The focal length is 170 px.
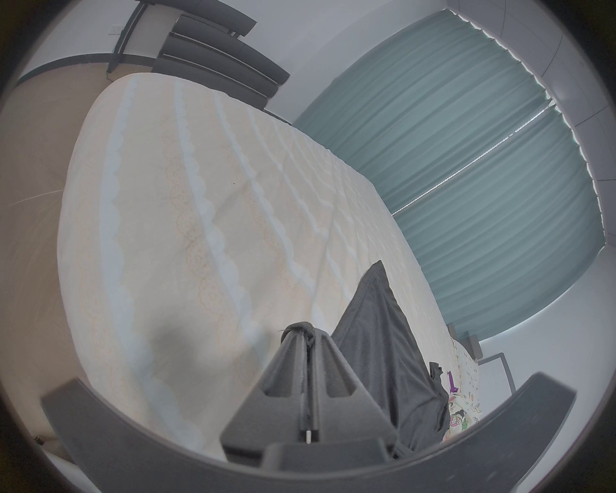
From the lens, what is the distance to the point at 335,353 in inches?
2.73

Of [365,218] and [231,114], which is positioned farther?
[365,218]

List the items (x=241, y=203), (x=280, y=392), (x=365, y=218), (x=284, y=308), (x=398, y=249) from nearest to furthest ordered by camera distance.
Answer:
1. (x=280, y=392)
2. (x=284, y=308)
3. (x=241, y=203)
4. (x=365, y=218)
5. (x=398, y=249)

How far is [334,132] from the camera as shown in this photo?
1633mm

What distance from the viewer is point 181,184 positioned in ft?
0.402

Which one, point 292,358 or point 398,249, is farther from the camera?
point 398,249

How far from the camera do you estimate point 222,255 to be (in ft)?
0.410

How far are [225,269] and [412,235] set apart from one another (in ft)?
5.457

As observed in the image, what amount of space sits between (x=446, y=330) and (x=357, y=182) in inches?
49.87

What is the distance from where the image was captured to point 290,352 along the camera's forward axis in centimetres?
7.2

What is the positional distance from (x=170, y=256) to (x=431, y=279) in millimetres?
1844

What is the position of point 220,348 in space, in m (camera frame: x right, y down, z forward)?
(-0.057, 0.067, 0.093)

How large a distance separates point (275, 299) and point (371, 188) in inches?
43.44

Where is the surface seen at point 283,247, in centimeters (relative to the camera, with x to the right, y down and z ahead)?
(-2.5, 0.2, 18.1)

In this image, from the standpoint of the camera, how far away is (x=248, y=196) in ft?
0.586

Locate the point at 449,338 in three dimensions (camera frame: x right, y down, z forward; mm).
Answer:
(1126, 727, 951)

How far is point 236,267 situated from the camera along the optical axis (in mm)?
130

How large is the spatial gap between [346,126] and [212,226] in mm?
1979

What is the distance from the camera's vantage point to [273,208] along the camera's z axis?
20.1 cm

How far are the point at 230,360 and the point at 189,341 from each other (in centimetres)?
3.0

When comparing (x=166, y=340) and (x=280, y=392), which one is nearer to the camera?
(x=280, y=392)

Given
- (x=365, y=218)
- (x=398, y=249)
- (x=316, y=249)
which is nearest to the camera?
(x=316, y=249)

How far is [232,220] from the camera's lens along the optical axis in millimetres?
148
